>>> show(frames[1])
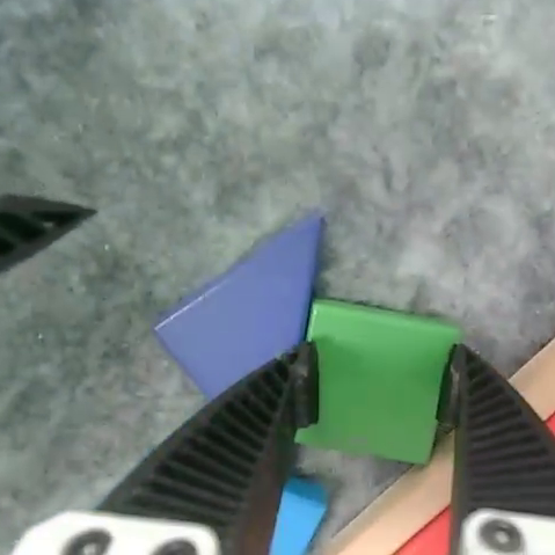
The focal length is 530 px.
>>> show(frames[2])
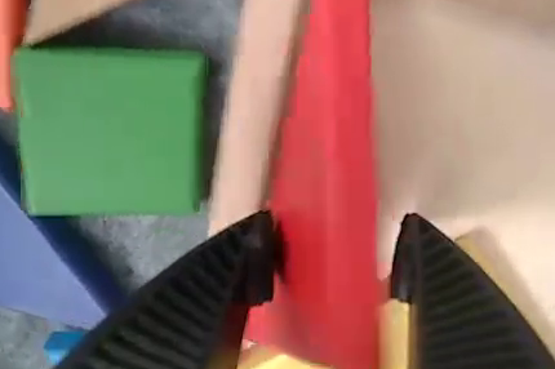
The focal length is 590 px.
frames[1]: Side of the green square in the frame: right.
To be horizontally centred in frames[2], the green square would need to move right.
